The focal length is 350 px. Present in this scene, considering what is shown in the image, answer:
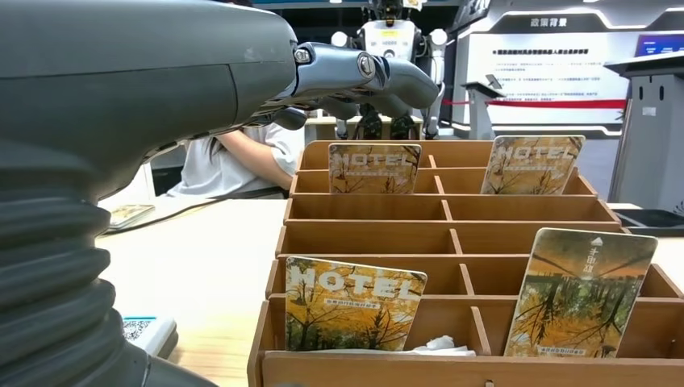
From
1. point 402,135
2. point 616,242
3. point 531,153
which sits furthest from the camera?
point 402,135

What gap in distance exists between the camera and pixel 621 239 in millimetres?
145

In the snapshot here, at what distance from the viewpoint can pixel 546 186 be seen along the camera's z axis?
219mm

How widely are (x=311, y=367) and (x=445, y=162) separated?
171 mm

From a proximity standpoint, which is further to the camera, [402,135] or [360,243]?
[402,135]

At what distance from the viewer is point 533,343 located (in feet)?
0.529

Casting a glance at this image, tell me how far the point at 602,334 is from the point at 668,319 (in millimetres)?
30

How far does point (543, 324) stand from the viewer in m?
0.159

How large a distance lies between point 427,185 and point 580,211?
9.4cm

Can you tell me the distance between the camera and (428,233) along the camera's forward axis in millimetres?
197

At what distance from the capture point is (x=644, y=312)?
0.158 metres

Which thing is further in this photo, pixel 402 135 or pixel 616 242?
pixel 402 135

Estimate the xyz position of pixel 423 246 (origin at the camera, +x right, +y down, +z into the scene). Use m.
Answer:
(0.046, 0.032, 0.198)

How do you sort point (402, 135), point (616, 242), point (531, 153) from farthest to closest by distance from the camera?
point (402, 135) > point (531, 153) > point (616, 242)

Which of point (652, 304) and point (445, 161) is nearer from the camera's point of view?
point (652, 304)

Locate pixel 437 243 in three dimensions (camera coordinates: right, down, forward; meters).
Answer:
(0.054, 0.030, 0.198)

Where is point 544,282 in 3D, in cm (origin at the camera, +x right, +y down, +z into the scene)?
(8.9, 4.0, 15.2)

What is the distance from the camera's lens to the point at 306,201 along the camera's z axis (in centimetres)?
21.7

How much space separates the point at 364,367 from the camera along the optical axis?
0.139 m

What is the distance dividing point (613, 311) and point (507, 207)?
3.00 inches

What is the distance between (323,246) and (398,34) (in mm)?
1962

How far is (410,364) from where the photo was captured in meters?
0.138

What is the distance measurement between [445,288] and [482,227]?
42 mm
